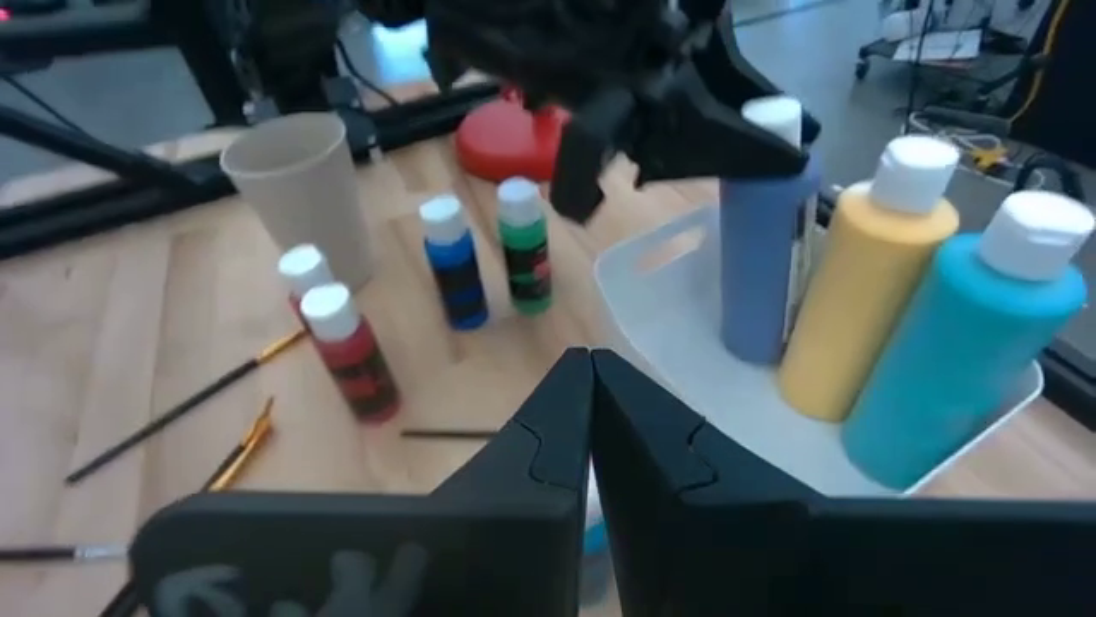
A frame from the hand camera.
**Question:** Which way, left or right in the camera view, would the blue-filled white-capped bottle at (451, 247) need to slide to close the horizontal gap with the yellow bottle at (896, 216)?
**Answer:** right

**Question:** To put the blue-filled white-capped bottle at (451, 247) on the opposite side of the blue bottle at (999, 297) in the camera's view, should it be moved left or right?
**Answer:** right

**Question:** Which half of the frame is the better place to drop a tool that must not touch the blue bottle at (999, 297), right or left?
**Answer:** left

**Question:** Suppose scene points in front of the lens get negative z values. Which object's z is the maximum of the two, the blue-filled white-capped bottle at (451, 247) or the blue bottle at (999, 297)?
**Answer:** the blue bottle

